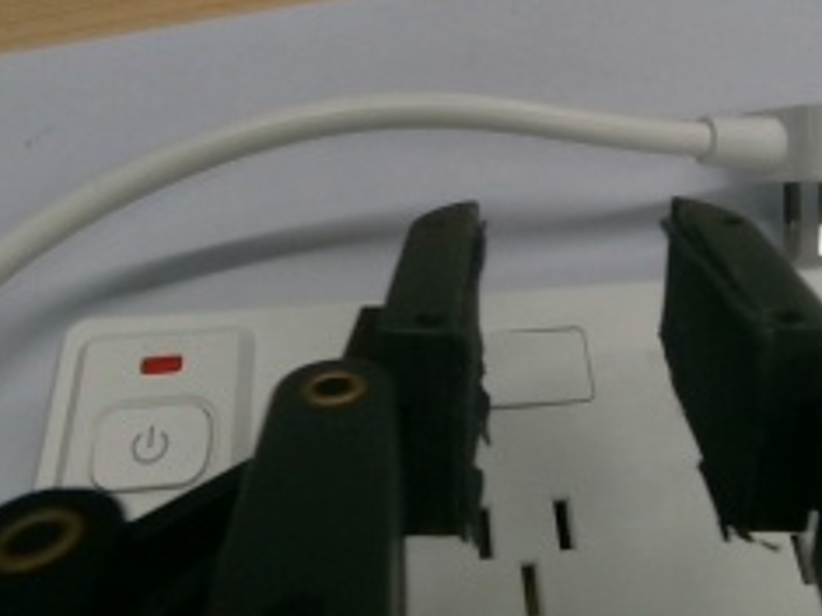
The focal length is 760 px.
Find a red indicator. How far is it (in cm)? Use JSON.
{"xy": [159, 365], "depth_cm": 12.8}
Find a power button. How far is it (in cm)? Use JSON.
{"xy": [155, 439], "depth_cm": 12.1}
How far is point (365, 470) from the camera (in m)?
0.062
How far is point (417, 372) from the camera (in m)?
0.076
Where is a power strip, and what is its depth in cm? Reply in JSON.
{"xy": [603, 561], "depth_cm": 11.9}
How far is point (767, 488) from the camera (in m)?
0.076
